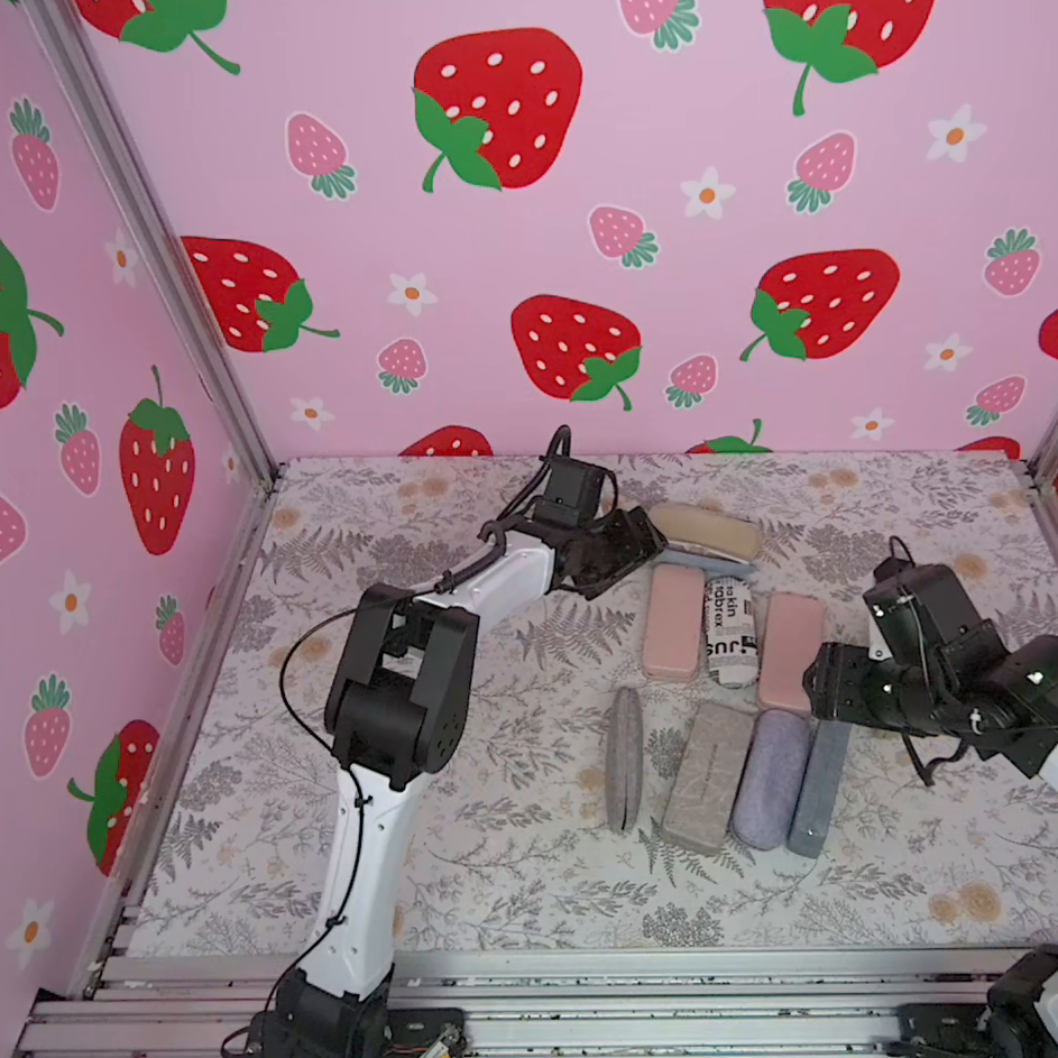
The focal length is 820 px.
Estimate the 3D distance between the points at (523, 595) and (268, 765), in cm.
41.3
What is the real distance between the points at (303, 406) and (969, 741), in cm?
99.3
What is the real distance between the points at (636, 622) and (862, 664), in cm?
41.0
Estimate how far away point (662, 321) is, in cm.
108.4
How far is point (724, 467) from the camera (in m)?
1.237
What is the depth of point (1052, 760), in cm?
50.7
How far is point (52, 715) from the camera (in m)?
0.807
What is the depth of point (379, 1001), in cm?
67.3
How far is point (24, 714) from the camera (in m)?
0.774
